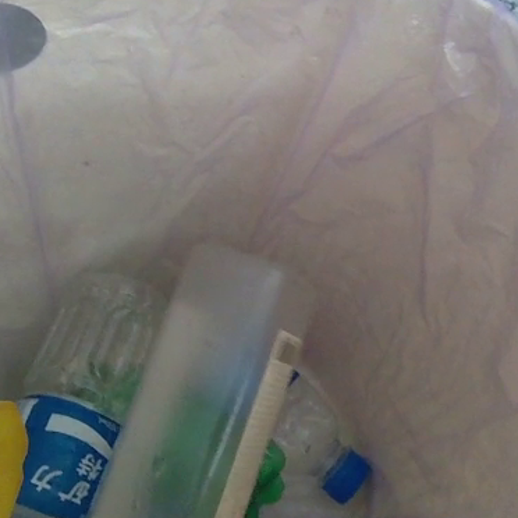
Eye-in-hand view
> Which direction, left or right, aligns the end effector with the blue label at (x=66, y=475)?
Left
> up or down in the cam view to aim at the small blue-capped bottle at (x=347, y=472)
Down
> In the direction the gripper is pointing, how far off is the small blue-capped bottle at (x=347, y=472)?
17.0 cm
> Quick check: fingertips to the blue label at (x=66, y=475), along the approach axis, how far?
9.8 cm
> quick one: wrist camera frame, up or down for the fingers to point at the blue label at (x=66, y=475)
Down
